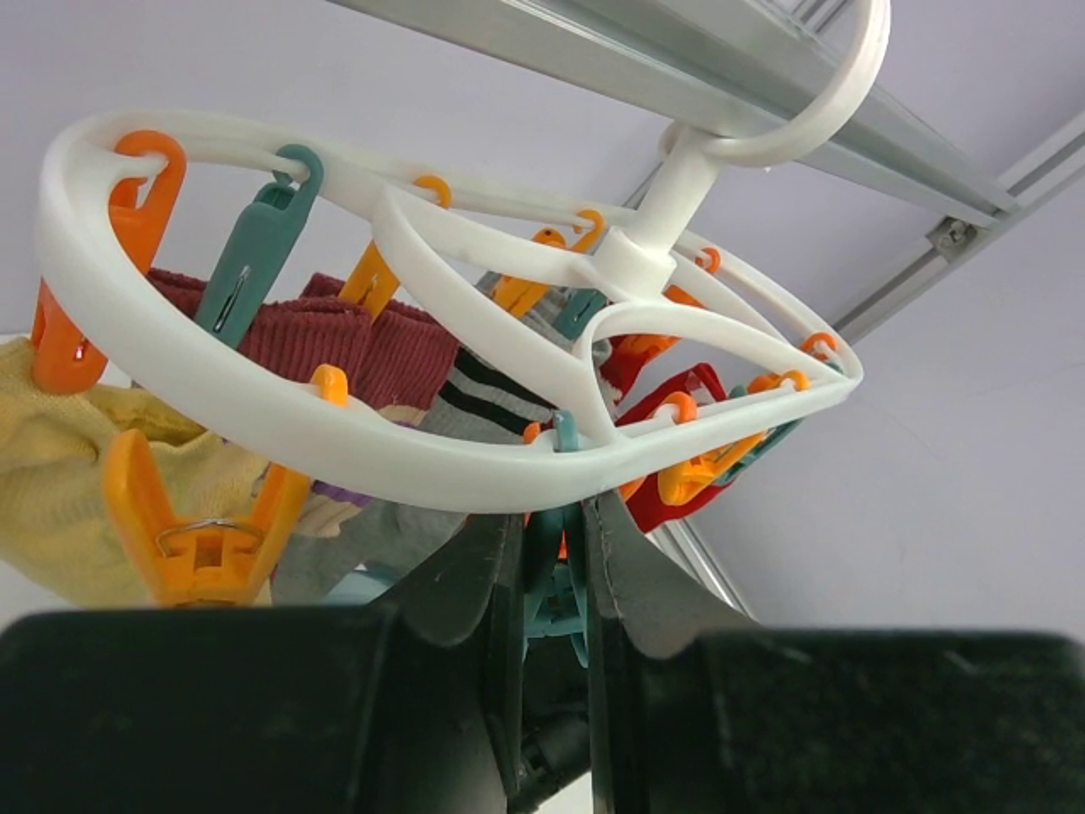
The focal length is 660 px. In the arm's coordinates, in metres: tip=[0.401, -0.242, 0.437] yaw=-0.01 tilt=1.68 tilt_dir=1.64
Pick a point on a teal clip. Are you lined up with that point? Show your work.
Teal clip: at (556, 602)
Going straight down, the gripper lands at: (555, 493)
Offset right in the picture ≈ 0.000 m
Offset up in the picture ≈ -0.028 m
Picture right, in the arm's axes = (cos(yaw), sin(yaw)) = (cos(-0.01), sin(-0.01)) = (1.000, -0.010)
Picture up, in the arm's axes = (-sin(yaw), cos(yaw)) = (0.010, 1.000)
Move = offset right × picture right + offset up × picture up = 0.000 × (1.000, -0.010) + (-0.028) × (0.010, 1.000) = (0.000, -0.028) m
Goal = tip + move = (0.401, -0.242) + (0.000, -0.028) = (0.401, -0.270) m
Distance to move = √(0.000² + (-0.028)²) = 0.028 m
Lined up (within 0.02 m)? 0.028 ≥ 0.02, so no
